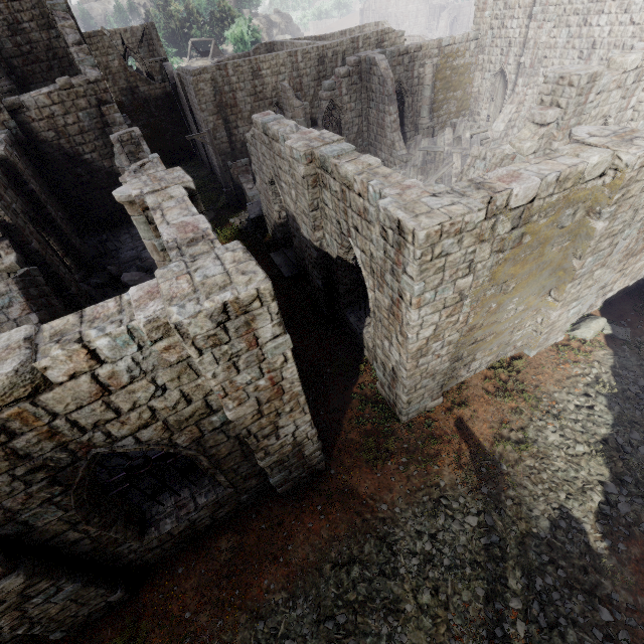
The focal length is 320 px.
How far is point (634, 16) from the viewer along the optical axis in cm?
1611

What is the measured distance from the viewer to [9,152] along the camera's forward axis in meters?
13.0

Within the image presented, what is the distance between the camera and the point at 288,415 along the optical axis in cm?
608

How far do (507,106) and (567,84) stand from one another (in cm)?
1388

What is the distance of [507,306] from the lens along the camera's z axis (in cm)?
803

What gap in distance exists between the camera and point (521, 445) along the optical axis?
807 cm

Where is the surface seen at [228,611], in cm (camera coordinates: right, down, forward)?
(-195, 605, 673)

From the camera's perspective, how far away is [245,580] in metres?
7.09

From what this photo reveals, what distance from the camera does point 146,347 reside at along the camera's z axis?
4156 mm

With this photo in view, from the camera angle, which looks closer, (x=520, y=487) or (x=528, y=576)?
(x=528, y=576)

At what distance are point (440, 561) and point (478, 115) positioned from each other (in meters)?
30.7

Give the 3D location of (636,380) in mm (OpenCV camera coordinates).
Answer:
(8766, 1641, 8977)

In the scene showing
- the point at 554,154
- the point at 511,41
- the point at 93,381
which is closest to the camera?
the point at 93,381

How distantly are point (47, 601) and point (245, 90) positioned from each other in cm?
2651

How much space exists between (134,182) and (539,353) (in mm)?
12237

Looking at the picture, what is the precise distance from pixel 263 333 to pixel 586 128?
329 inches

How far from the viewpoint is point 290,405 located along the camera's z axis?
5.92 m

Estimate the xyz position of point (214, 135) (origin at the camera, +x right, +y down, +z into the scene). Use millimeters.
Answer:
(-7509, -13079, 22562)

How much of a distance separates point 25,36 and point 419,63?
2565 centimetres

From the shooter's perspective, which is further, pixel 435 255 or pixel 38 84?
pixel 38 84

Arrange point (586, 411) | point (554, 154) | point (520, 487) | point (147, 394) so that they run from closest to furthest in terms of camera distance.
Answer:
point (147, 394) < point (554, 154) < point (520, 487) < point (586, 411)

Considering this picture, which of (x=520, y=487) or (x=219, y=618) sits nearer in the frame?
(x=219, y=618)

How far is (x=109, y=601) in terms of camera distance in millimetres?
6691
